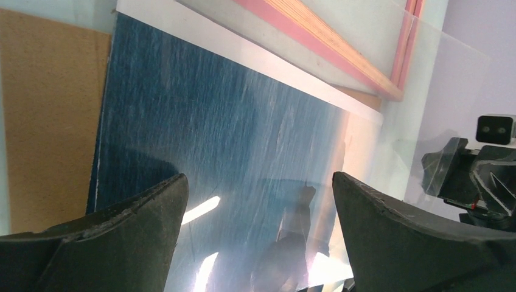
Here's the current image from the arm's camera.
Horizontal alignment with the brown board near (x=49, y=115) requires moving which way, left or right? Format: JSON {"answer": "left"}
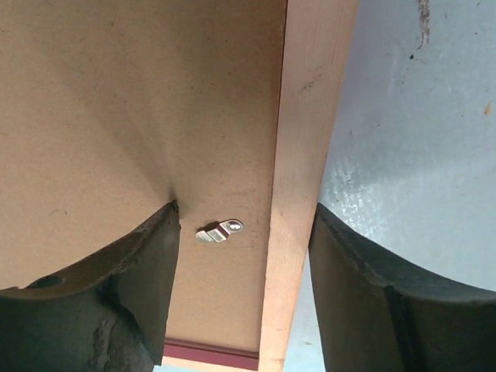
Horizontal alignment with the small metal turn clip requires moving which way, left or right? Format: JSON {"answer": "left"}
